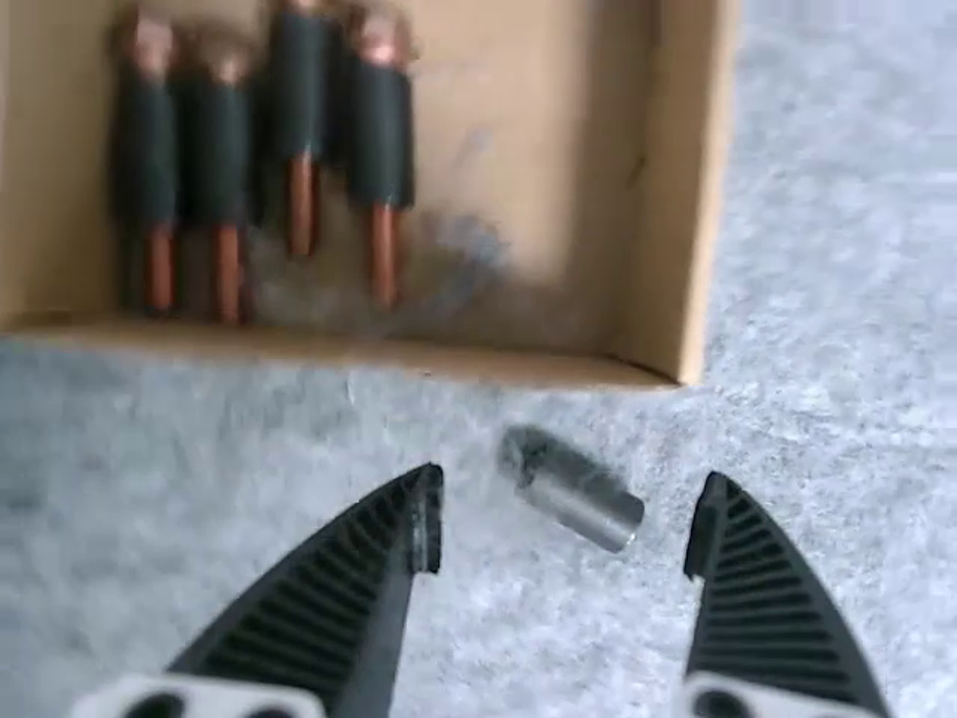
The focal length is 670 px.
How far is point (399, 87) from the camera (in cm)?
17.7
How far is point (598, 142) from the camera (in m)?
0.20
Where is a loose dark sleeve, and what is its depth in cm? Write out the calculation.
Location: (571, 488)
Endpoints: (501, 444), (637, 528)
Size in the image = √((637 − 501)² + (528 − 444)²) = 160 px
Actual size ≈ 4.5 cm
Depth = focal length × actual size ÷ size in the image = 670 × 4.5 ÷ 160 = 18.8 cm
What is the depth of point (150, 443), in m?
0.19
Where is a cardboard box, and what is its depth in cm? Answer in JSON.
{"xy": [681, 196], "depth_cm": 16.5}
